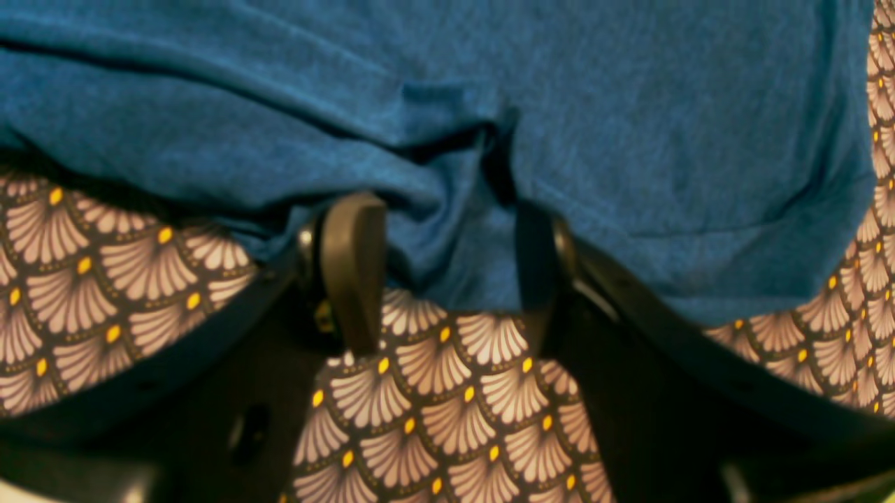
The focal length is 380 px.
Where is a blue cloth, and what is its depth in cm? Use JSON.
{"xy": [256, 107], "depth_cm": 14.0}
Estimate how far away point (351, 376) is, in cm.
15.6
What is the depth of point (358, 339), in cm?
9.1
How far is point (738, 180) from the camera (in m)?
0.18
